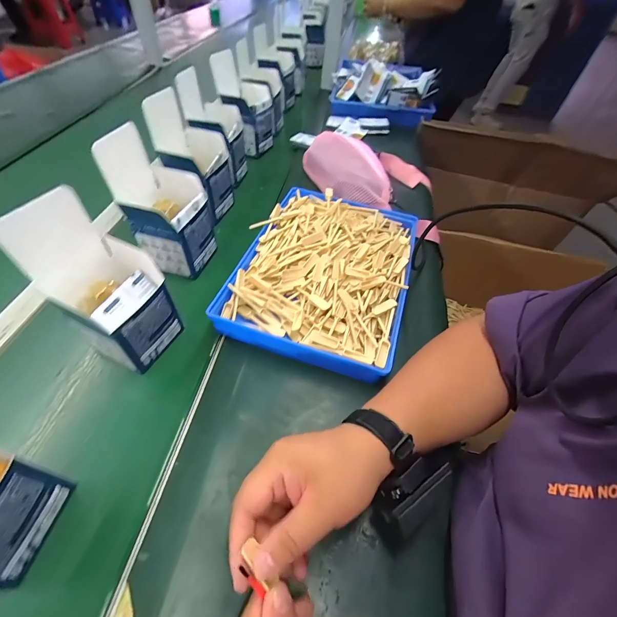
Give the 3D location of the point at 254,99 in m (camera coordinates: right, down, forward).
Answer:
(-0.122, -0.477, 0.721)

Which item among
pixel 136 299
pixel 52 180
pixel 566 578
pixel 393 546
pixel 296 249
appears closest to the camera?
pixel 566 578

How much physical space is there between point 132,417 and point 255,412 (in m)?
0.143

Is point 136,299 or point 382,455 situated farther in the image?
point 136,299

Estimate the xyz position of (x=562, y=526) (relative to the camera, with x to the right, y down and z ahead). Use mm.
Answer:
(162, 139, 202)

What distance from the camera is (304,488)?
0.232m

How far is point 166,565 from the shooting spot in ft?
0.903

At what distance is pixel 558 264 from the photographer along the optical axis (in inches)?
35.26

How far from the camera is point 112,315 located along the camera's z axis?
333 millimetres

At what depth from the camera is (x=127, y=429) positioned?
1.170 feet

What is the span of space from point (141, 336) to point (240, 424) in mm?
148

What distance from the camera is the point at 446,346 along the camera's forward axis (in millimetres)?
350

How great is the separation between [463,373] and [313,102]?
1.025 m

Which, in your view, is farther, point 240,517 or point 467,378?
point 467,378

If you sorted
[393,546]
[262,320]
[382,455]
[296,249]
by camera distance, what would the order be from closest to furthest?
[382,455] → [393,546] → [262,320] → [296,249]

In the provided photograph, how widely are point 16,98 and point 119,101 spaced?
0.271 meters

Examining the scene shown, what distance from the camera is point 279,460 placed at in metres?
0.239

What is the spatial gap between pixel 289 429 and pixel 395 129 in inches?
31.95

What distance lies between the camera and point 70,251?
1.054 feet

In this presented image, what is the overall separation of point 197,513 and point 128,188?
439 millimetres

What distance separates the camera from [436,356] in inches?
13.54

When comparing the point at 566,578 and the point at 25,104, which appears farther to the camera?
the point at 25,104

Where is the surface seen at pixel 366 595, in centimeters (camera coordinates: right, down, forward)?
(5.0, 24.7, 27.3)
